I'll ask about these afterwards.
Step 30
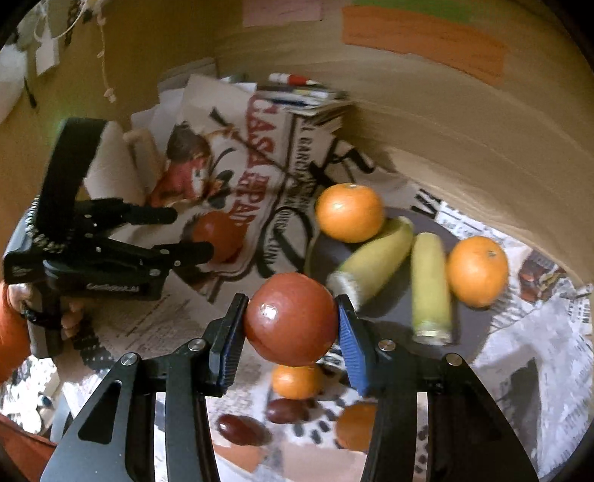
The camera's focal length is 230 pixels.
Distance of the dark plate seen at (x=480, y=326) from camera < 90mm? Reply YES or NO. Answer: NO
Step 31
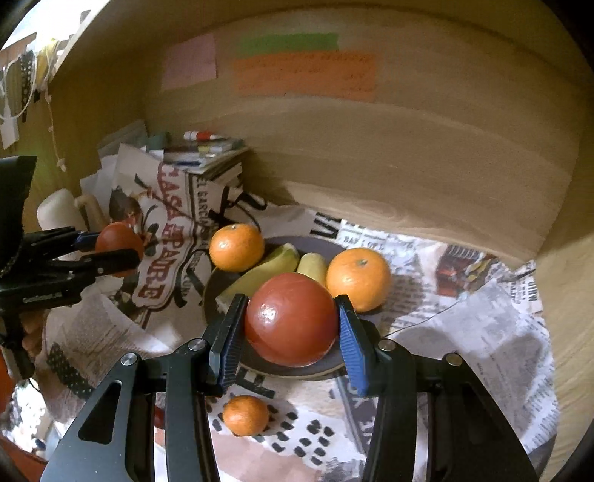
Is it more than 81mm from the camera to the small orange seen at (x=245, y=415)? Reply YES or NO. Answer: YES
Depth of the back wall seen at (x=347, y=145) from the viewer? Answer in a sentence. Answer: Relative to the camera, the back wall seen at (x=347, y=145) sits at a depth of 280mm.
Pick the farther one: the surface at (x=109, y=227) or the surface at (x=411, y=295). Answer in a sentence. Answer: Checking the surface at (x=109, y=227) against the surface at (x=411, y=295), the farther from the camera turns out to be the surface at (x=411, y=295).
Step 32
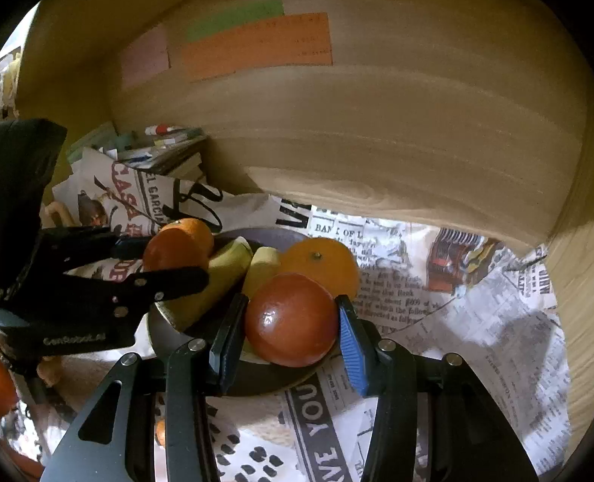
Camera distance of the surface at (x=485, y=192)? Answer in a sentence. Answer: In camera coordinates, the surface at (x=485, y=192) has a depth of 191mm.
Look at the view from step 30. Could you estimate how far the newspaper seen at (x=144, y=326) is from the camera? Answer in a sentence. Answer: Relative to the camera, the newspaper seen at (x=144, y=326) sits at a depth of 159mm.
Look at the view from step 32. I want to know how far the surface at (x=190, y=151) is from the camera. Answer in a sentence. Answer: The photo places the surface at (x=190, y=151) at a depth of 279mm.
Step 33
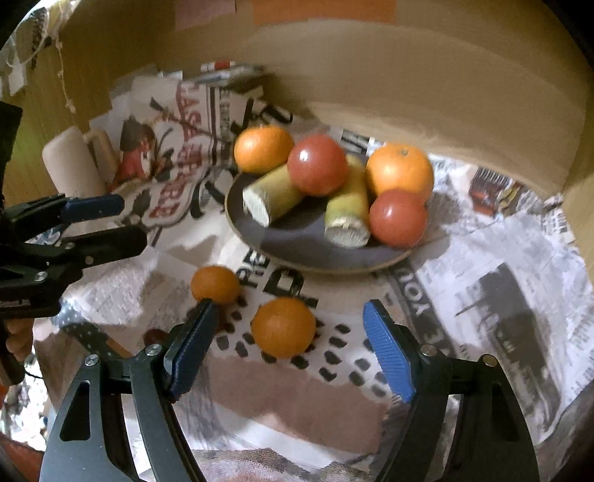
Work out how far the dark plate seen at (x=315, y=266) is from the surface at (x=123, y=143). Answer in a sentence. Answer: In the real scene, the dark plate seen at (x=315, y=266) and the surface at (x=123, y=143) are separated by 357mm, point to point.
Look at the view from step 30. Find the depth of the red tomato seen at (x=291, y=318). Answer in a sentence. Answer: Seen from the camera, the red tomato seen at (x=291, y=318) lies at a depth of 93mm.
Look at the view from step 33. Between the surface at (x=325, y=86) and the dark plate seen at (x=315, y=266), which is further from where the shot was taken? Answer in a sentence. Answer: Between the dark plate seen at (x=315, y=266) and the surface at (x=325, y=86), the more distant from the lens is the surface at (x=325, y=86).
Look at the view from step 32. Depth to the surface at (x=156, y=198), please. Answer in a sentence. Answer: Seen from the camera, the surface at (x=156, y=198) lies at a depth of 244mm.
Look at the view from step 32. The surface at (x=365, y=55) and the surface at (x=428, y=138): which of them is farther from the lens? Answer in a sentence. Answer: Between the surface at (x=365, y=55) and the surface at (x=428, y=138), the greater distance from the camera belongs to the surface at (x=428, y=138).
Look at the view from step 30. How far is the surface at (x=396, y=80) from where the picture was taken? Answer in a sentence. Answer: The photo places the surface at (x=396, y=80) at a depth of 215mm.
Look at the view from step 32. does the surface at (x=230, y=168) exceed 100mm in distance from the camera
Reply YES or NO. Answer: YES
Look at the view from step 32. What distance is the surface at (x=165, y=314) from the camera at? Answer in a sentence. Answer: The distance between the lens and the surface at (x=165, y=314) is 161mm.
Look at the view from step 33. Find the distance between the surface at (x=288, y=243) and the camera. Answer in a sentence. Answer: The surface at (x=288, y=243) has a depth from the camera of 180mm.
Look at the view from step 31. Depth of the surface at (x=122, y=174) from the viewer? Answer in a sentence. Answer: The z-distance from the camera to the surface at (x=122, y=174) is 274mm.
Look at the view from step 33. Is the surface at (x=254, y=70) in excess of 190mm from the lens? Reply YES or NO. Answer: YES
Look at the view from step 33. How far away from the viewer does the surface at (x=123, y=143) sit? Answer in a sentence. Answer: The depth of the surface at (x=123, y=143) is 273mm.
